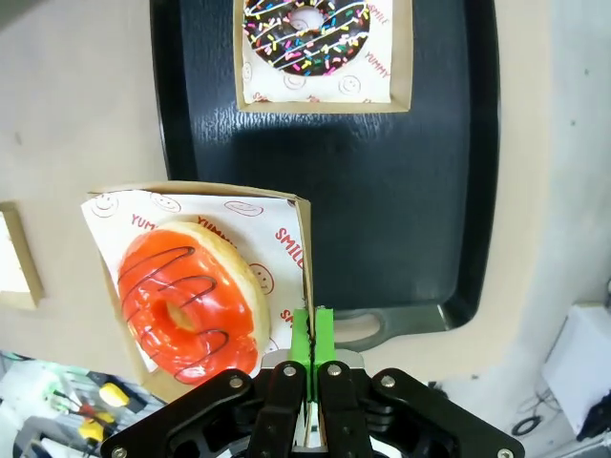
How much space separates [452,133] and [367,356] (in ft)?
0.870

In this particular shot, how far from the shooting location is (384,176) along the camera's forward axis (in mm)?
300

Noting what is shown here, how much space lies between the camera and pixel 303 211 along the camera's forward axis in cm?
14.3

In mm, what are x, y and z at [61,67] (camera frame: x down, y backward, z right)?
(-179, -268, -258)

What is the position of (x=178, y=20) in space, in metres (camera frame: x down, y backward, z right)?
(-0.191, -0.248, -0.113)

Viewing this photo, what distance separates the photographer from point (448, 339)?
37.7 cm

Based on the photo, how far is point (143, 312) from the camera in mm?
152

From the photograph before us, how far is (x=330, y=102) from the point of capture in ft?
0.828

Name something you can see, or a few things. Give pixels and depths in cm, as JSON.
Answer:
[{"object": "black tray", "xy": [382, 191], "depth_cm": 30.6}, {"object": "paper-lined cardboard box", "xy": [301, 212], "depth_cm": 14.1}, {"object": "glossy red donut", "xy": [186, 305], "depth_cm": 14.4}, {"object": "dark sprinkled donut", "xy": [305, 29], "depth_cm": 21.5}]

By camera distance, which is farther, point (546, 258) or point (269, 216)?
point (546, 258)

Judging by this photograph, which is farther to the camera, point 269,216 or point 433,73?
point 433,73

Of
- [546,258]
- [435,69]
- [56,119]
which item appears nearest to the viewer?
[435,69]

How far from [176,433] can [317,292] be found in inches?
10.95

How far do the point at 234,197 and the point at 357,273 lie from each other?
0.718 feet

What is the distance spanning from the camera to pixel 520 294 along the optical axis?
34.9 cm

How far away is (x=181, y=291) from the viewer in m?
0.142

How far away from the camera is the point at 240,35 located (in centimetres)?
22.6

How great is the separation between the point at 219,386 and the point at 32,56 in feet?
1.343
